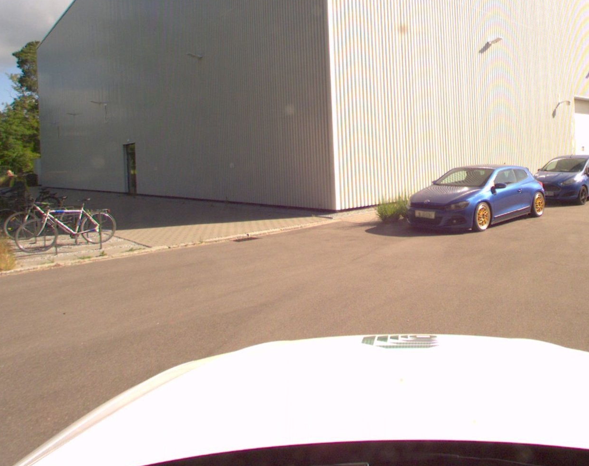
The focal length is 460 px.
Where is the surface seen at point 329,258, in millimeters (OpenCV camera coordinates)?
(602, 395, 7562)

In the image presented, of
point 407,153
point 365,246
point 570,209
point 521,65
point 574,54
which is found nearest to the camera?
point 365,246

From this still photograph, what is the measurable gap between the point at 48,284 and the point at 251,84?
35.4 feet

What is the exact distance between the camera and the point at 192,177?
21486mm

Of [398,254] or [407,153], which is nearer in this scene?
[398,254]

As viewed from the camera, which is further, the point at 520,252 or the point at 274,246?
the point at 274,246

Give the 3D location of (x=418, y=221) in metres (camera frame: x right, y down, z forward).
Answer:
(2.68, -0.21, 9.68)

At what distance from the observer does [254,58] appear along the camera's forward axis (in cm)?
1600

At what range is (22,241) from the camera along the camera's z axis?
12.8 m

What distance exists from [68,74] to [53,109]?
24.2ft

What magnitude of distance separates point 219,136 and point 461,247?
13172mm

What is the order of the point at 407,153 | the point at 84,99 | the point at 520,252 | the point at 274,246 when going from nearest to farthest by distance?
1. the point at 520,252
2. the point at 274,246
3. the point at 407,153
4. the point at 84,99

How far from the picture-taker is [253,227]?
39.9 feet

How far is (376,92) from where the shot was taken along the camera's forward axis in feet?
45.0

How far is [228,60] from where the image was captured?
17.6 m

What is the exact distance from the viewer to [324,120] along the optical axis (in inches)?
521

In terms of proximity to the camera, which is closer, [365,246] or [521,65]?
[365,246]

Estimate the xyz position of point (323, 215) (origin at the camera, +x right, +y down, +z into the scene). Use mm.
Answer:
(880, -489, 13198)

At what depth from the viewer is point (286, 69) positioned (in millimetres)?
14438

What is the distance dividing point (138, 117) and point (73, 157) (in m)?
16.3

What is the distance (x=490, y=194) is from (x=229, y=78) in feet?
38.0

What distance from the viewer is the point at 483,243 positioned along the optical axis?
8011 mm

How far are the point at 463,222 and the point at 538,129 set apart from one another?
13.7 meters
